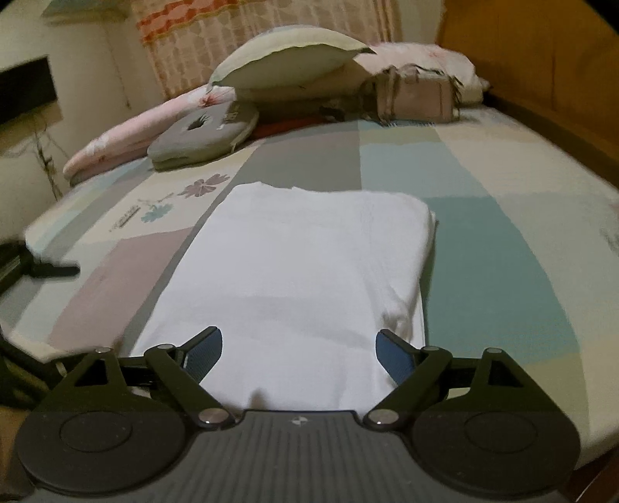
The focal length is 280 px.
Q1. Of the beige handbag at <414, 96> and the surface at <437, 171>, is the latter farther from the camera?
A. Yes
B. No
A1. B

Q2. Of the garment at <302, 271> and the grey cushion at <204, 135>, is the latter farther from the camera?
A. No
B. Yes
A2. B

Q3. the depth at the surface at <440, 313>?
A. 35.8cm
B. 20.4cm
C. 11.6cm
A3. B

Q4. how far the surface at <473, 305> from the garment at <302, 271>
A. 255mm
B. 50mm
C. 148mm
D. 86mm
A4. C

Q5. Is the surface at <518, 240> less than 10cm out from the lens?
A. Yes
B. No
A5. B

